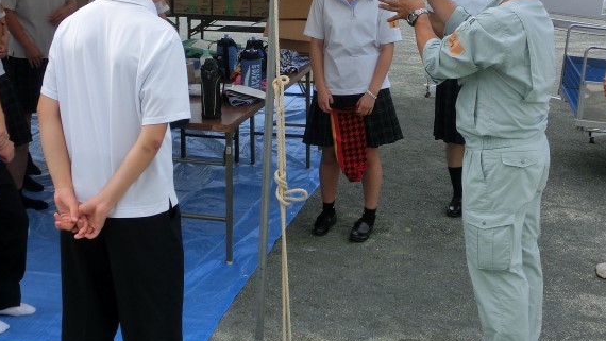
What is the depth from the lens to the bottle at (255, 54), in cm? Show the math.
Opposite edges: (262, 39), (262, 73)
Physical span parallel to the image plane ≈ 19.8 cm
Apparent span = 73 - 39 = 34 px
Focal length ≈ 880 px
Depth = focal length * physical span / apparent span = 880 * 19.8 / 34 = 512.5 cm
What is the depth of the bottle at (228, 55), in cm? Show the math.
Opposite edges: (229, 35), (227, 80)
Physical span parallel to the image plane ≈ 26.9 cm
Apparent span = sqrt((229 - 227)^2 + (80 - 35)^2) = 45 px
Depth = focal length * physical span / apparent span = 880 * 26.9 / 45 = 526.0 cm
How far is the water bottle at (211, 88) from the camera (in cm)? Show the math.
Opposite edges: (211, 56), (211, 119)
Physical span parallel to the image plane ≈ 31.1 cm
Apparent span = 119 - 56 = 63 px
Depth = focal length * physical span / apparent span = 880 * 31.1 / 63 = 434.4 cm
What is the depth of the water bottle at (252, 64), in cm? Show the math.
Opposite edges: (253, 38), (253, 88)
Physical span parallel to the image plane ≈ 29.3 cm
Apparent span = 88 - 38 = 50 px
Depth = focal length * physical span / apparent span = 880 * 29.3 / 50 = 515.7 cm
